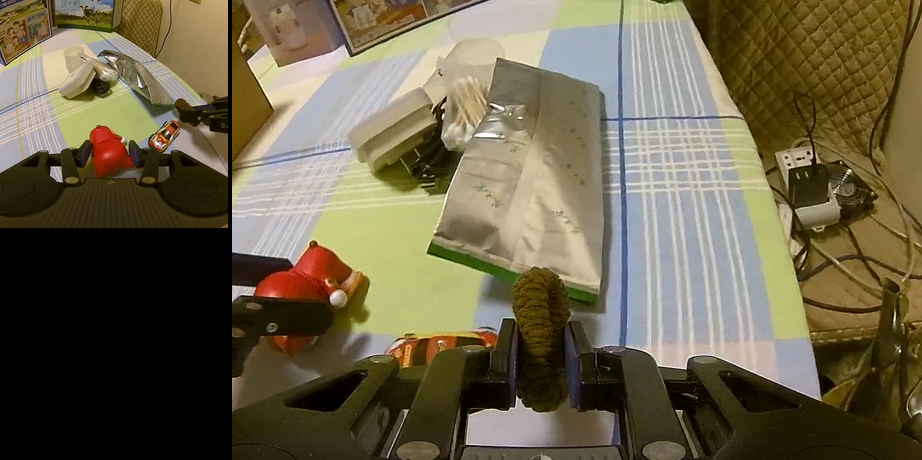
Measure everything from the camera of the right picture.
the silver foil pouch seen at (531, 191) grasp width: 0.078 metres
distance from camera to the silver foil pouch seen at (531, 191): 0.205 metres
